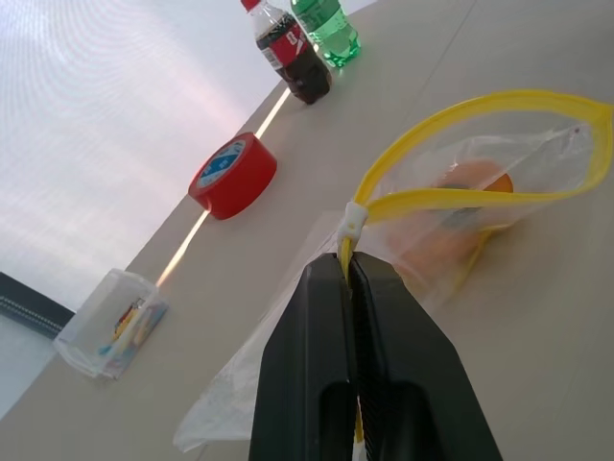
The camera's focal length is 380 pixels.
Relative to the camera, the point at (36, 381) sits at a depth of 503 mm.
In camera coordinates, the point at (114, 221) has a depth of 754 mm.
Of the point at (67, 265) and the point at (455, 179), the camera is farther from the point at (67, 265).
